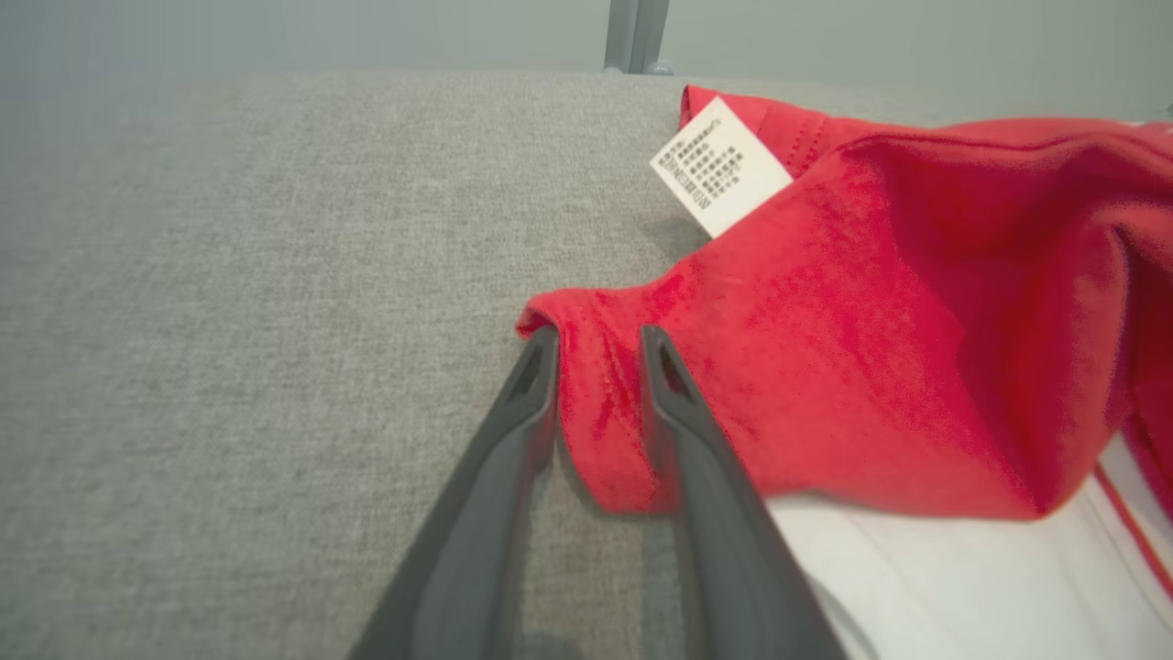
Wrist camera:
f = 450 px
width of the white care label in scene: 26 mm
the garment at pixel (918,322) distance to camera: 110 mm
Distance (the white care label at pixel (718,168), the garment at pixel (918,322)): 65 mm
